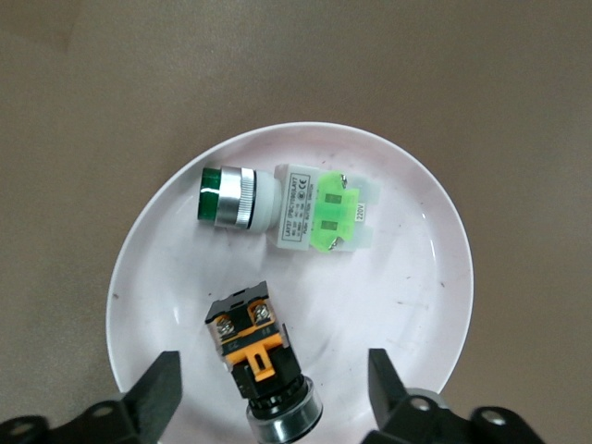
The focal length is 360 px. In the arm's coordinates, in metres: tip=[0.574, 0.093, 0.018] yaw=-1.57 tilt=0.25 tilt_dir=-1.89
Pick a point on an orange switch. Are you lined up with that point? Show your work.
Orange switch: pixel (264, 360)
Spot straight below the gripper: (276, 361)
Error right in the image ≈ -0.007 m
Error up in the image ≈ 0.009 m
Image right, in the arm's axes = (cos(yaw), sin(yaw)) = (cos(-1.57), sin(-1.57)) = (0.001, -1.000)
Image up, in the arm's axes = (-sin(yaw), cos(yaw)) = (1.000, 0.001)
Move = error right × image right + error up × image up = -0.007 × (0.001, -1.000) + 0.009 × (1.000, 0.001) = (0.009, 0.007) m
Goal = tip + move = (0.574, 0.093) + (0.009, 0.007) = (0.583, 0.100) m
Length of the move = √(0.009² + 0.007²) = 0.011 m
Lined up (within 0.02 m)? 0.011 < 0.02, so yes
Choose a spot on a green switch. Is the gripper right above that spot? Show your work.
Green switch: pixel (282, 209)
Spot straight below the gripper: (276, 361)
Error right in the image ≈ 0.004 m
Error up in the image ≈ 0.070 m
Image right, in the arm's axes = (cos(yaw), sin(yaw)) = (cos(-1.57), sin(-1.57)) = (0.001, -1.000)
Image up, in the arm's axes = (-sin(yaw), cos(yaw)) = (1.000, 0.001)
Move = error right × image right + error up × image up = 0.004 × (0.001, -1.000) + 0.070 × (1.000, 0.001) = (0.070, -0.004) m
Goal = tip + move = (0.574, 0.093) + (0.070, -0.004) = (0.644, 0.089) m
Length of the move = √(0.070² + (-0.004)²) = 0.070 m
Lined up (within 0.02 m)? 0.070 ≥ 0.02, so no
